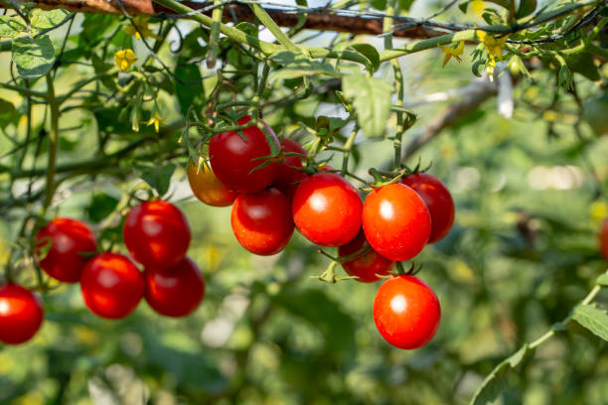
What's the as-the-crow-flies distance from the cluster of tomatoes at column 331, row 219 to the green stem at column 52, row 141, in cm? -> Estimated: 20.1 cm.
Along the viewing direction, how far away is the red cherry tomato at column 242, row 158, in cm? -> That's 38.2 cm.
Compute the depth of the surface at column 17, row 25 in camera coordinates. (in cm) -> The surface at column 17, row 25 sits about 41.4 cm away.
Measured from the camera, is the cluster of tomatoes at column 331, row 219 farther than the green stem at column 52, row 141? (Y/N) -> N
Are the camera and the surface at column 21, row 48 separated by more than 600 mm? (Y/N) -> N
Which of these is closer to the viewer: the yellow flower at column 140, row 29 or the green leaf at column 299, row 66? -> That's the green leaf.
